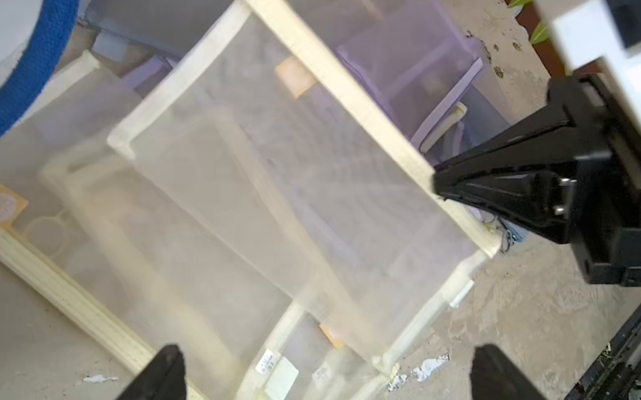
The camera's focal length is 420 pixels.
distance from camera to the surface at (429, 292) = 28.3 centimeters
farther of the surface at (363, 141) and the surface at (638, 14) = the surface at (363, 141)
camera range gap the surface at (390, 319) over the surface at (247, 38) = 8.8 centimeters
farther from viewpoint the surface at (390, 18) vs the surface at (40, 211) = the surface at (390, 18)
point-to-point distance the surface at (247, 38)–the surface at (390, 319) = 19.5 centimeters
